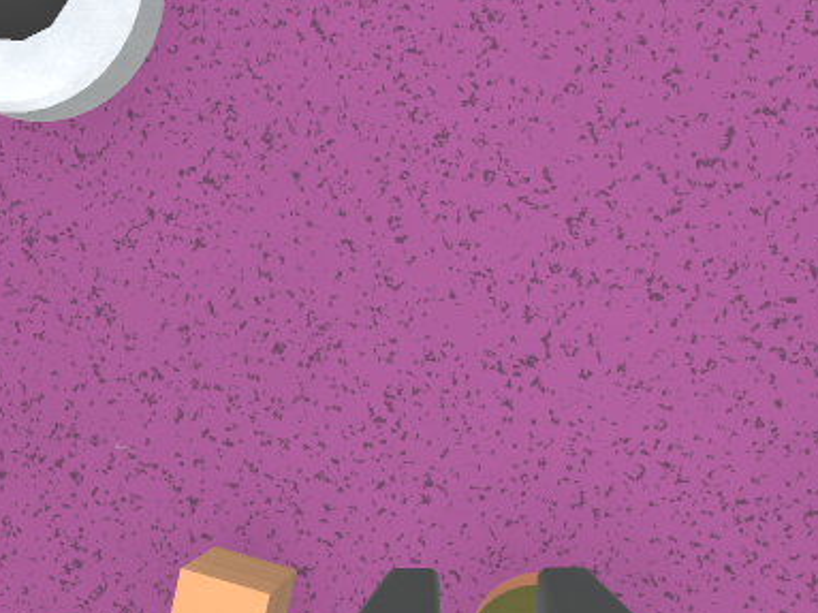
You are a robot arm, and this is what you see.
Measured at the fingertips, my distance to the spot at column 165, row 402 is 10 inches.
